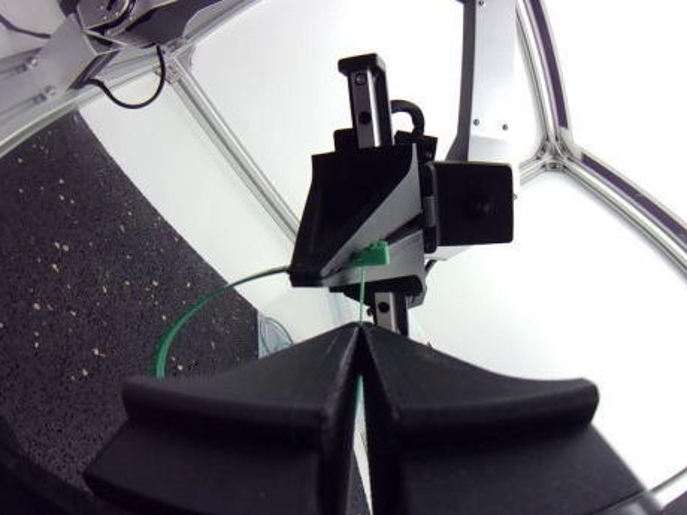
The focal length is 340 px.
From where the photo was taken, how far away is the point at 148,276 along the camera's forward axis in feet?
0.964

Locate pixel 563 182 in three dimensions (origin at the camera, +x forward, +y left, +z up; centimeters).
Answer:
(79.4, -61.7, 20.5)

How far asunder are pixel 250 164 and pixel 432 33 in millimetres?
498

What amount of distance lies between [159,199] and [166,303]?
156 millimetres

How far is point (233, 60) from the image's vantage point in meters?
0.581

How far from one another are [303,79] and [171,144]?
1.049 ft

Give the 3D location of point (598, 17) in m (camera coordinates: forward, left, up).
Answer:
(0.405, -0.507, 0.481)

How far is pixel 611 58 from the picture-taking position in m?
0.444

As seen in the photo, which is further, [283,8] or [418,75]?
[418,75]

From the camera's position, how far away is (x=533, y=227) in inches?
30.00

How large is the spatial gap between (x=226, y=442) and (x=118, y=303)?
267 mm

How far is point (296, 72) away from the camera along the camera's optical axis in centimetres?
62.6

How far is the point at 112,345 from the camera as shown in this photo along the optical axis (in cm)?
21.4

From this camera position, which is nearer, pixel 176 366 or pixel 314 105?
pixel 176 366

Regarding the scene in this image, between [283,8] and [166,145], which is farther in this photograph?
[283,8]

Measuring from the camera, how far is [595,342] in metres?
0.510

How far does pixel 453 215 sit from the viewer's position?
0.201 m

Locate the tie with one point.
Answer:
[371,257]
